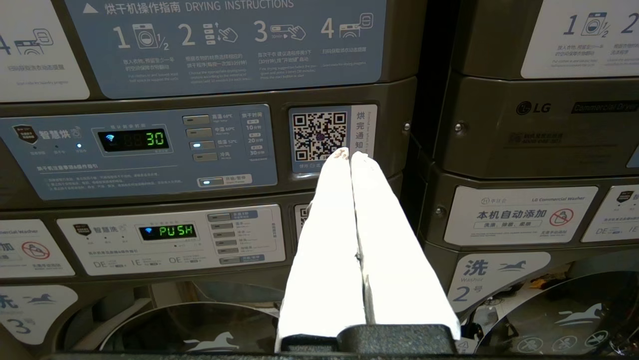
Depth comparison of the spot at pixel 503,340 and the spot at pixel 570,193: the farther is the spot at pixel 503,340.
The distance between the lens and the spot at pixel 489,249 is 506 mm.
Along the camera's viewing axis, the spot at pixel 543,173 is 428 mm out.
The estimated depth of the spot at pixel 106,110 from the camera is 339 mm.
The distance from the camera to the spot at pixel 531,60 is 348 mm.
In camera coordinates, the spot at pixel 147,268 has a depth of 472 mm.
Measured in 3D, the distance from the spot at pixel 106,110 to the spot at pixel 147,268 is 240 mm.
